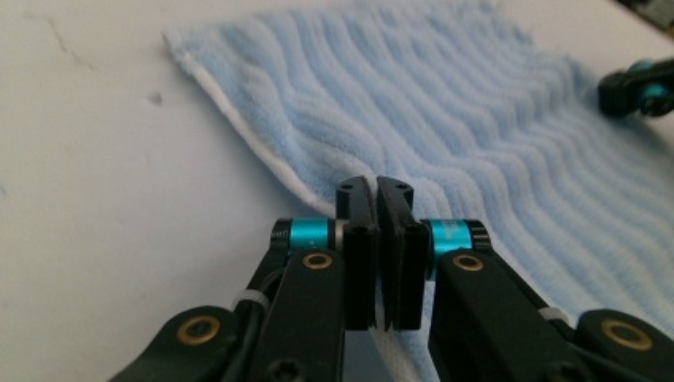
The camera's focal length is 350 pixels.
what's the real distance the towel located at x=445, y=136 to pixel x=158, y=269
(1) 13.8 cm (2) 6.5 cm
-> (1)
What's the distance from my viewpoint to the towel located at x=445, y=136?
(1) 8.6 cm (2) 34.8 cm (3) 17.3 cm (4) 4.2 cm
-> (3)
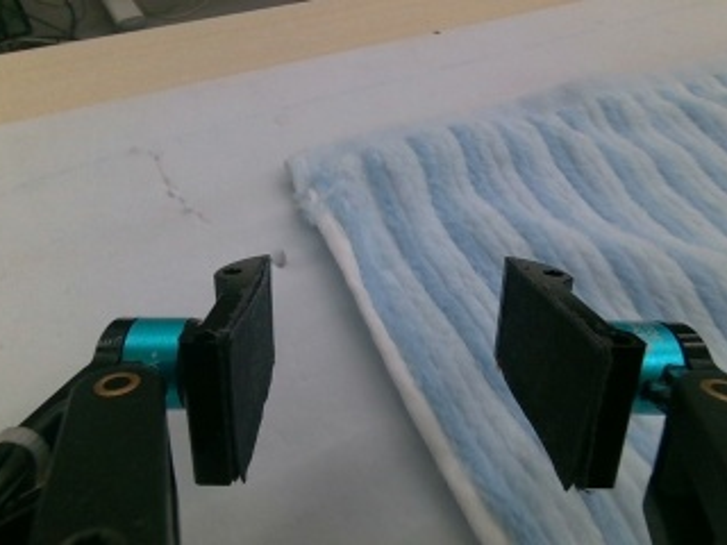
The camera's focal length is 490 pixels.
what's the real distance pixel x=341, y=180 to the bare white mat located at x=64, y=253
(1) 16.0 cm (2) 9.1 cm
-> (2)
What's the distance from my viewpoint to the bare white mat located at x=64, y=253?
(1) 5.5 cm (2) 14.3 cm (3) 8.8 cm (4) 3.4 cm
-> (2)
